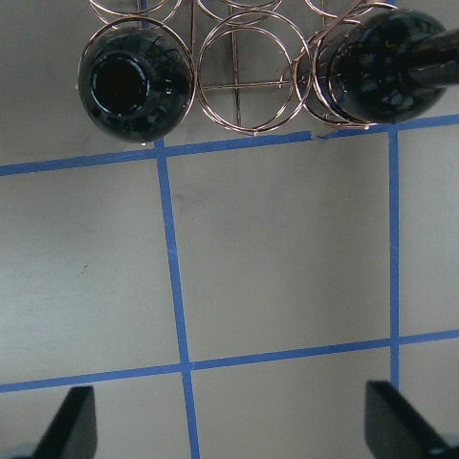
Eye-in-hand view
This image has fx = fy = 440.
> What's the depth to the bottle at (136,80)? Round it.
about 19cm
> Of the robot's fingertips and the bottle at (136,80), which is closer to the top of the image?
the bottle at (136,80)
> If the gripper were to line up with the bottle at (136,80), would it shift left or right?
left
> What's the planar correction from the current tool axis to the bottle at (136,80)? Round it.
4cm left, 12cm up
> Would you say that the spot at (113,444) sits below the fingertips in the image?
yes
